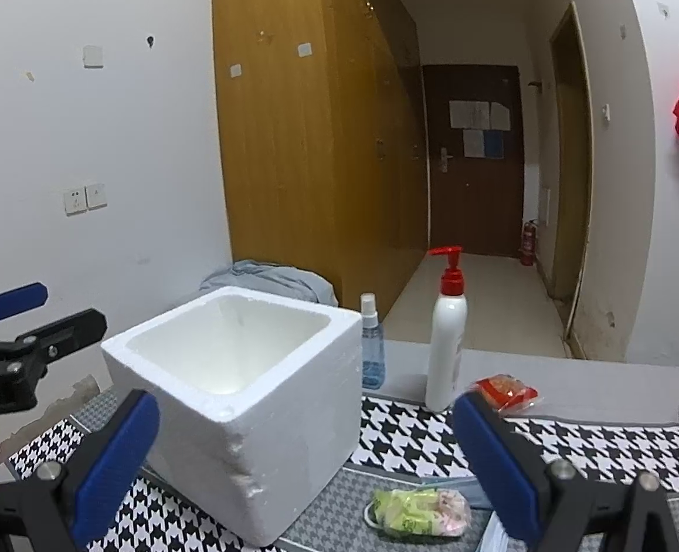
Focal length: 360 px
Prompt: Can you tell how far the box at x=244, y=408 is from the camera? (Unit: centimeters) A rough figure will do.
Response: 20 cm

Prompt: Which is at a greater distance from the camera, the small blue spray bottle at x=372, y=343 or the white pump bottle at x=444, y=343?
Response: the small blue spray bottle

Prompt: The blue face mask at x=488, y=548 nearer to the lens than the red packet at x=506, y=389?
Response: yes

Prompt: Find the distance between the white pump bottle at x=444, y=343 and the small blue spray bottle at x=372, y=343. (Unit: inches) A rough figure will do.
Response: 4 in

